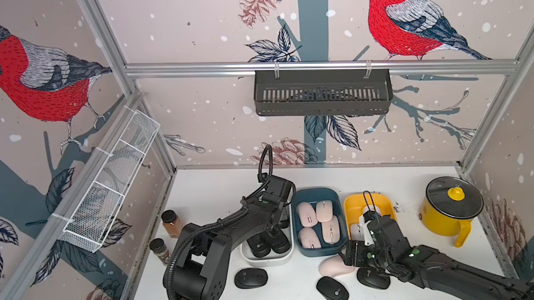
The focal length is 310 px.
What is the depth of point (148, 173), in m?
1.137
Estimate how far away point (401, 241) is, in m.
0.688
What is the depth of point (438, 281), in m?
0.586
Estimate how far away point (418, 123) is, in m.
1.141
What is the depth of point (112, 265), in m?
0.922
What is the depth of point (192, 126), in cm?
111.2
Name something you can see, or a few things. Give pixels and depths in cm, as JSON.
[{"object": "black mouse", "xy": [369, 275], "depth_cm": 90.4}, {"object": "white mouse", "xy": [356, 229], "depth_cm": 101.4}, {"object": "teal storage box", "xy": [319, 216], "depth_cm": 104.2}, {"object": "dark spice bottle", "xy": [156, 245], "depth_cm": 89.3}, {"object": "white wire mesh shelf", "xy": [89, 227], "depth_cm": 73.3}, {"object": "yellow pot with black lid", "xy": [450, 206], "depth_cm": 95.5}]
